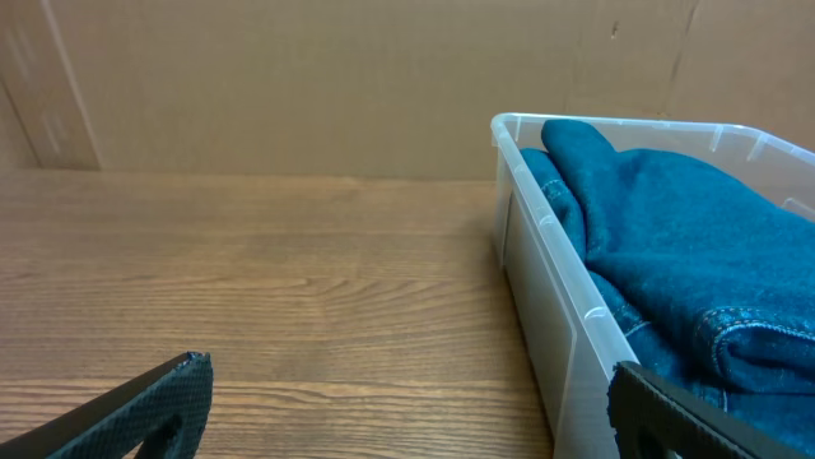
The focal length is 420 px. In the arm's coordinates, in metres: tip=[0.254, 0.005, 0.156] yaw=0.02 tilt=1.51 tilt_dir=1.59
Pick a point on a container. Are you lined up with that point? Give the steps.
Container: at (548, 256)
Going straight down, the gripper lands: below the picture
Error right in the picture ≈ 0.076 m
Error up in the picture ≈ 0.120 m
Picture right, in the arm's axes = (cos(yaw), sin(yaw)) = (cos(0.02), sin(0.02)) = (1.000, 0.020)
Picture up, in the arm's axes = (-sin(yaw), cos(yaw)) = (-0.020, 1.000)
Move = error right × picture right + error up × picture up = 0.076 × (1.000, 0.020) + 0.120 × (-0.020, 1.000) = (0.074, 0.122) m
Goal = tip + move = (0.254, 0.005) + (0.074, 0.122) = (0.328, 0.127) m
Distance to move = √(0.074² + 0.122²) = 0.143 m
Lined up (within 0.02 m)? 0.143 ≥ 0.02, so no
